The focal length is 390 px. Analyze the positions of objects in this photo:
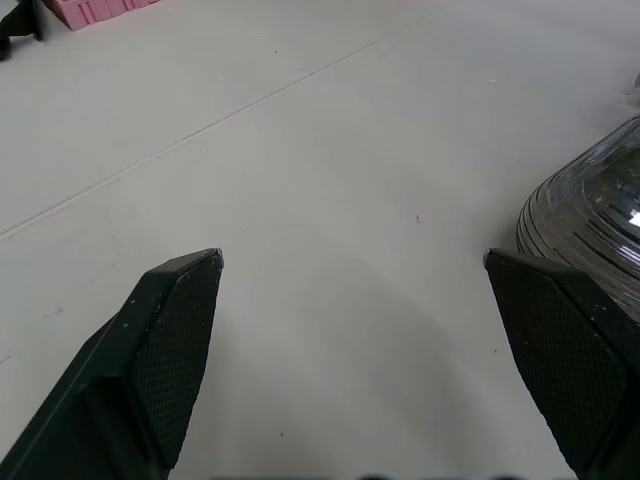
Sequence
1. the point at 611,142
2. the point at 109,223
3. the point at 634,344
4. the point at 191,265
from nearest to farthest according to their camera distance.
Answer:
the point at 634,344 → the point at 191,265 → the point at 611,142 → the point at 109,223

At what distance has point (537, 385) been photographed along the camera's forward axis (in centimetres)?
8.0

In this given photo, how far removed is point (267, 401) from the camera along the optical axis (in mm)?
131

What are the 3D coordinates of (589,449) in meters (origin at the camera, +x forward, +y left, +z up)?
(0.065, -0.046, -0.035)

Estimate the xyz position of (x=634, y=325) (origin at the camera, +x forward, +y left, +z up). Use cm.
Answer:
(6.4, -5.2, -1.4)

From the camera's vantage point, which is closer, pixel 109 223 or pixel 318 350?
pixel 318 350

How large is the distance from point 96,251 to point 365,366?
14.0 centimetres

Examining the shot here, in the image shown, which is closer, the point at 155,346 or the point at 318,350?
the point at 155,346

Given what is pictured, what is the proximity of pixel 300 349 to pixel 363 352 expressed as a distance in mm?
23

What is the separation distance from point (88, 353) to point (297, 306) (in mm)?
101

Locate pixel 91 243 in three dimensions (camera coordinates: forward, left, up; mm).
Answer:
(193, 113, -2)

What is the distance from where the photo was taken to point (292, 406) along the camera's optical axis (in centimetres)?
13.0

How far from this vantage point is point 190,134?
0.791 feet

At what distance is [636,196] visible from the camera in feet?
0.409

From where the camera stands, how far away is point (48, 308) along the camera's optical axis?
0.551ft

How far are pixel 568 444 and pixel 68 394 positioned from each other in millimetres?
84

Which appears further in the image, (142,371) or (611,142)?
(611,142)

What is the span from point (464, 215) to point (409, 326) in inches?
2.64

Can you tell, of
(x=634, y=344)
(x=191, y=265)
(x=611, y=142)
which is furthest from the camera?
(x=611, y=142)

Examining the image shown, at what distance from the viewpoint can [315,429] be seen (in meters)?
0.125

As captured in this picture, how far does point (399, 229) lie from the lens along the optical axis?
0.181m

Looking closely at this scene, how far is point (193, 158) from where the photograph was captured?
22.7 cm

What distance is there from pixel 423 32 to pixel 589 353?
0.308m
